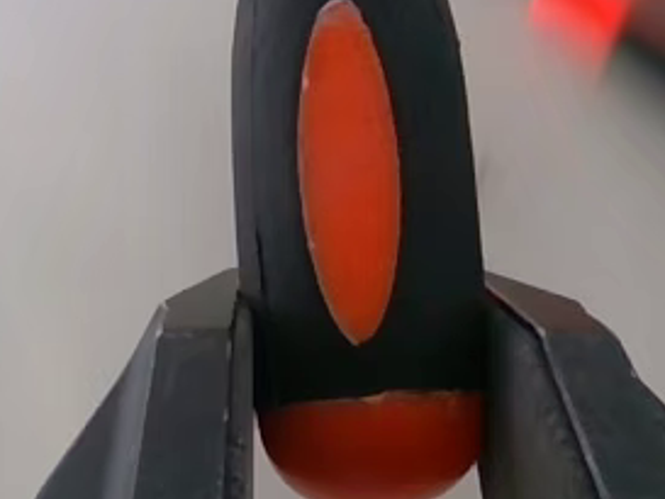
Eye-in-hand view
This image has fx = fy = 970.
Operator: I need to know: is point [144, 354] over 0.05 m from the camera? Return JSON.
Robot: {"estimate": true}
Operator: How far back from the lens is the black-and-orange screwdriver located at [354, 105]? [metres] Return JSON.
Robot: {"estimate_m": 0.083}
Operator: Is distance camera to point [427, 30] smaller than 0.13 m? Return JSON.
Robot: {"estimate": true}
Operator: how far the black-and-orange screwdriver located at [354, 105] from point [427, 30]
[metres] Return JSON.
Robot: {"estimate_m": 0.010}
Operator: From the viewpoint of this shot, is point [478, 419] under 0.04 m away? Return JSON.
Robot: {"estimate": false}
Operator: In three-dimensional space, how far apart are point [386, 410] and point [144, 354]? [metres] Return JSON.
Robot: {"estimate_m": 0.021}
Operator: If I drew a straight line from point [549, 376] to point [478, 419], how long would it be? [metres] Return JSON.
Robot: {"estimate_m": 0.013}
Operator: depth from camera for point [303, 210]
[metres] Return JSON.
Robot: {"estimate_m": 0.083}
